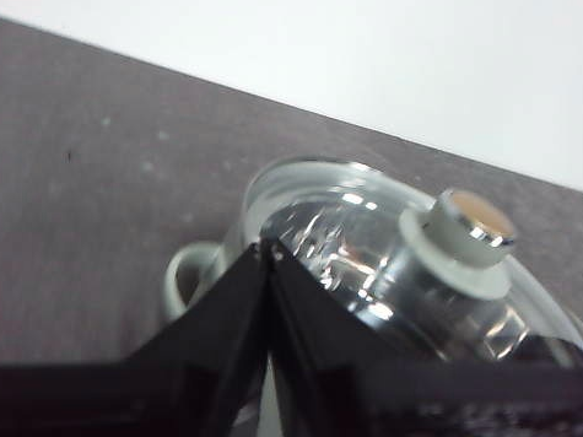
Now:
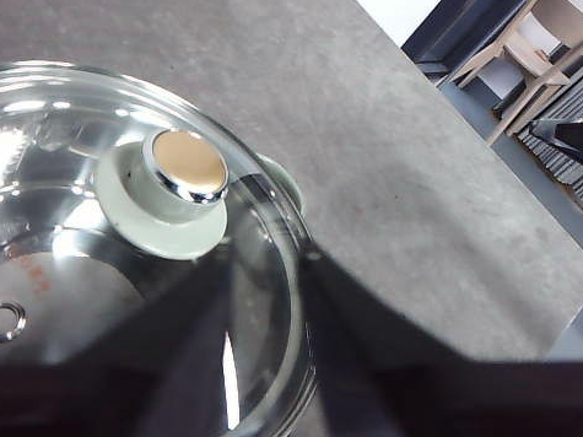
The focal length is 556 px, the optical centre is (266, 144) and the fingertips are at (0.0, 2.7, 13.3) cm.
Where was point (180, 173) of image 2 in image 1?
[474, 219]
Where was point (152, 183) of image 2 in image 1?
[449, 221]
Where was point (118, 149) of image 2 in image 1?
[417, 212]
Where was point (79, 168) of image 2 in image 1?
[380, 258]
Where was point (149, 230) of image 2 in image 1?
[446, 264]
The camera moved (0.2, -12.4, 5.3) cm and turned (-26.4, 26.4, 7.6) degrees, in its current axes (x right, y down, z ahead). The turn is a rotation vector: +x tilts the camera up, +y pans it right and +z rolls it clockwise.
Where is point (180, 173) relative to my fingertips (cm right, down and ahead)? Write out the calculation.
In image 1: (474, 219)
Lens distortion: small
Without the rotation = (474, 219) rotated by (26.4, -26.4, -7.6) degrees = (199, -56)
Shift in y = -56 - 173 = -229 px
Pixels from centre = -56 - 144 = -200 px
Depth = (focal length * move down - pixels from centre * move ahead) / shift = (556 * (-12.4) - (-200) * 5.3) / (-229) = (-6894.4 - (-1060)) / (-229) = -5834.4 / (-229) = 25.5 cm
Right of the camera = (x - centre x) * depth / focal length = (180 - 266) * 25.5 / 556 = -3.9 cm
Down from the camera = (y - centre y) * depth / focal length = (173 - 144) * 25.5 / 556 = 1.3 cm
From the fingertips = (right, down, depth) - fingertips = (-3.9, 1.3, 25.5) - (0.0, 2.7, 13.3) = (-3.9, -1.4, 12.2) cm
Between the fingers? no
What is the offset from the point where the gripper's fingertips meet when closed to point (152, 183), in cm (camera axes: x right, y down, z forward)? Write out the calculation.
In image 1: (449, 221)
Lens distortion: small
Without the rotation = (449, 221) rotated by (26.4, -26.4, -7.6) degrees = (175, -52)
Shift in y = -52 - 183 = -235 px
Pixels from centre = -52 - 144 = -196 px
Depth = (focal length * move down - pixels from centre * move ahead) / shift = (556 * (-12.4) - (-196) * 5.3) / (-235) = (-6894.4 - (-1038.8)) / (-235) = -5855.6 / (-235) = 24.9 cm
Right of the camera = (x - centre x) * depth / focal length = (152 - 266) * 24.9 / 556 = -5.1 cm
Down from the camera = (y - centre y) * depth / focal length = (183 - 144) * 24.9 / 556 = 1.7 cm
From the fingertips = (right, down, depth) - fingertips = (-5.1, 1.7, 24.9) - (0.0, 2.7, 13.3) = (-5.1, -1.0, 11.6) cm
Between the fingers? no
